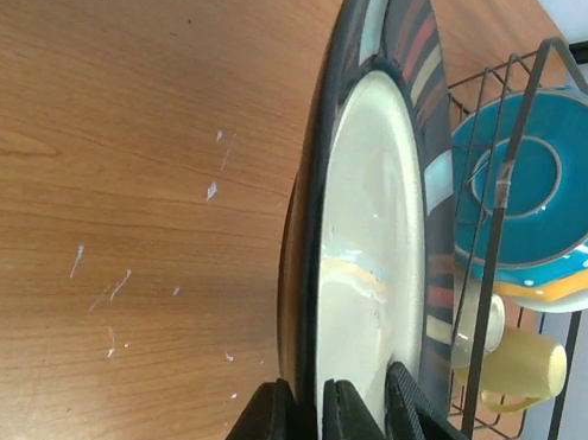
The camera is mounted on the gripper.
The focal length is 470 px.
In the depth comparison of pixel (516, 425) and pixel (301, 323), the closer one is pixel (301, 323).
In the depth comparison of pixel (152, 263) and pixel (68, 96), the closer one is pixel (68, 96).
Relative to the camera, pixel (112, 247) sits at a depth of twenty-seven centimetres.
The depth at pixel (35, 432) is twenty-five centimetres.
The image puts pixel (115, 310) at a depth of twenty-eight centimetres.
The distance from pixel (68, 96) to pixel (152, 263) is eleven centimetres.
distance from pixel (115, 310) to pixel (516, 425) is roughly seventy-two centimetres
